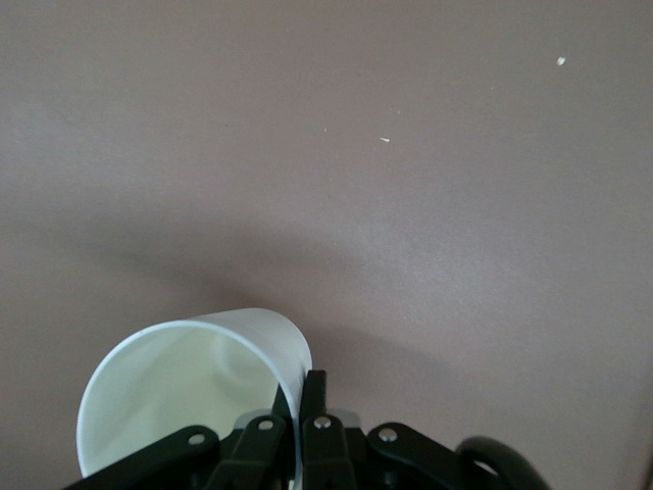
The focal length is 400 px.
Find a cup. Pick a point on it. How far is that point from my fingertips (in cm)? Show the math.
Where the fingertips would meet: at (303, 390), depth ≈ 16.4 cm
Cup: at (207, 370), depth ≈ 19.6 cm
Forward = object depth - fingertip depth = 19.6 - 16.4 = 3.2 cm
Right of the fingertips ≈ -5.0 cm
Down from the fingertips ≈ 0.2 cm
Straight-line distance = √(forward² + right² + down²) = √(3.2² + (-5.0)² + 0.2²) = 5.9 cm
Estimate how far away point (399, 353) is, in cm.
25.3
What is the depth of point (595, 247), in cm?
25.4
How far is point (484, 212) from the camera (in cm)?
25.6
